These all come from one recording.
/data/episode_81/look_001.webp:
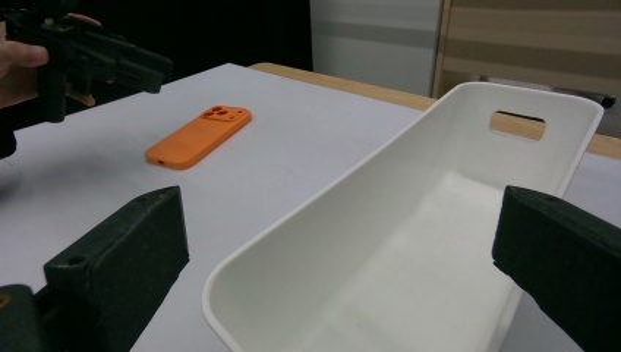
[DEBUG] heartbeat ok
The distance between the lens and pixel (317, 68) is 72.3 inches.
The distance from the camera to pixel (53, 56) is 11.5 inches.
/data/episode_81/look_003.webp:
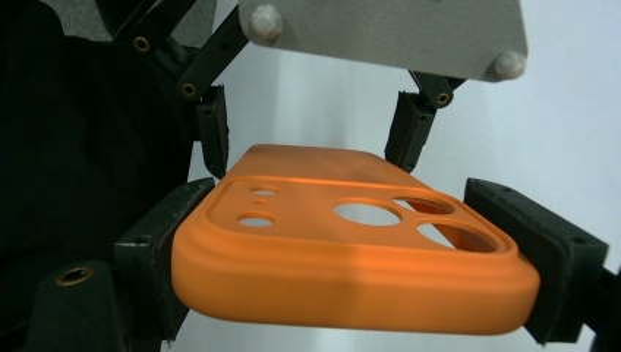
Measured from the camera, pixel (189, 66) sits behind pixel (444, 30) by 1.4 inches.
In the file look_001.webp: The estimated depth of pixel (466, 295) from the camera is 8.3 inches.
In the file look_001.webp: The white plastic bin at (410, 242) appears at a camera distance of 9.9 inches.
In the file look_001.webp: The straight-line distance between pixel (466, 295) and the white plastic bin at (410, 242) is 2.1 inches.
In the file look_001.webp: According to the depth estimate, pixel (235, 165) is 14.8 inches from the camera.
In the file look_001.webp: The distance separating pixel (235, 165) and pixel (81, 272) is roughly 12.9 inches.
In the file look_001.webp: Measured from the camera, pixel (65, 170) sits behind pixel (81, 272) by 13.5 inches.
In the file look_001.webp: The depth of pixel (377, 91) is 22.5 inches.
